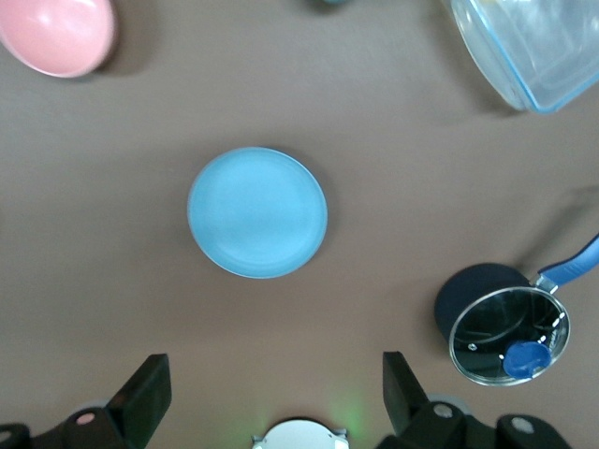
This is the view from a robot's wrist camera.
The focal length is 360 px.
1. In standard image coordinates, is the x value of the pale pink plate near (63,37) less than half the image width? Answer in JSON.
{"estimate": "yes"}
2. Pushing it away from the image centre, which direction does the pale pink plate near (63,37) go: left or right? Answer in JSON.
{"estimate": "left"}
